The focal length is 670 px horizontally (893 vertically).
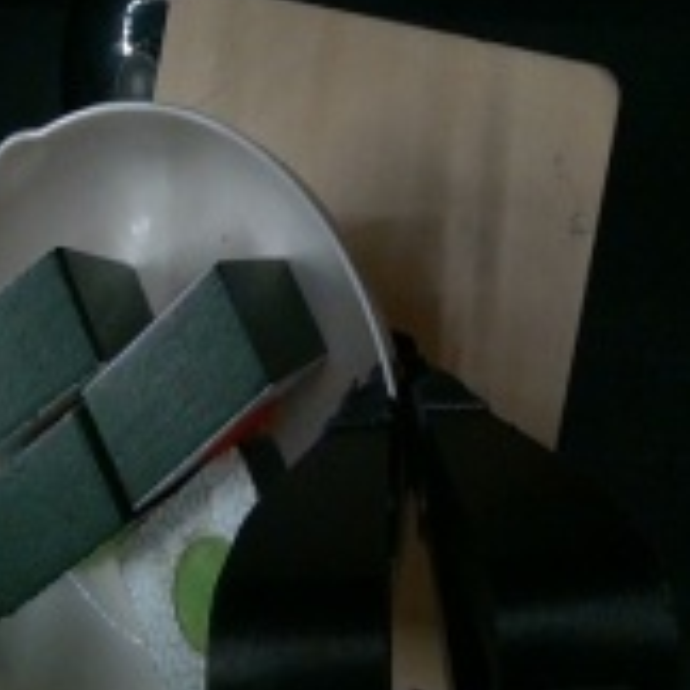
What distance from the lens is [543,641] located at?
7.1 centimetres

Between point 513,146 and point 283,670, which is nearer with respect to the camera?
point 283,670

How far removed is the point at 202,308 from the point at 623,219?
26.5 cm

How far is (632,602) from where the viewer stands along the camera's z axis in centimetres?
7.2

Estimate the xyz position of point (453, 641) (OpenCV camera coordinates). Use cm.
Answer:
(1.8, 3.6, 11.0)

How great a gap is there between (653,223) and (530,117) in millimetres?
167

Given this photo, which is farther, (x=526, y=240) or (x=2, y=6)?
(x=2, y=6)

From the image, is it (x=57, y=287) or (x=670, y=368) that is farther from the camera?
(x=670, y=368)

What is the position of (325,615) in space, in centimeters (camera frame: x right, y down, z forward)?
(-0.2, 2.2, 7.3)

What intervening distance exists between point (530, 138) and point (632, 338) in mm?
171

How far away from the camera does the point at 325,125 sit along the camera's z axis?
20.7 cm

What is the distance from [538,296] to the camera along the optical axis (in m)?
0.19

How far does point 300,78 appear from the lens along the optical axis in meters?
0.21

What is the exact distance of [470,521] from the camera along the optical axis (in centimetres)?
8.4

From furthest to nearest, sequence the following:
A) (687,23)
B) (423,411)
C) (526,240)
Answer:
1. (687,23)
2. (526,240)
3. (423,411)

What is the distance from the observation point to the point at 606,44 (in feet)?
1.06

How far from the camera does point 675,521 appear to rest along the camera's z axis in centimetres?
32.3

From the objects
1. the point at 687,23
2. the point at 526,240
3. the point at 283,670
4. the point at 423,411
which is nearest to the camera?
the point at 283,670

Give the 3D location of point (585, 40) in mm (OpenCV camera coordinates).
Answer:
(121, -115, 327)

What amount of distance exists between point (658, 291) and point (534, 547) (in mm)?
280

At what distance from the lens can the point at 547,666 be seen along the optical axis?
0.234ft

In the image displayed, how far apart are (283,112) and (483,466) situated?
0.14 metres
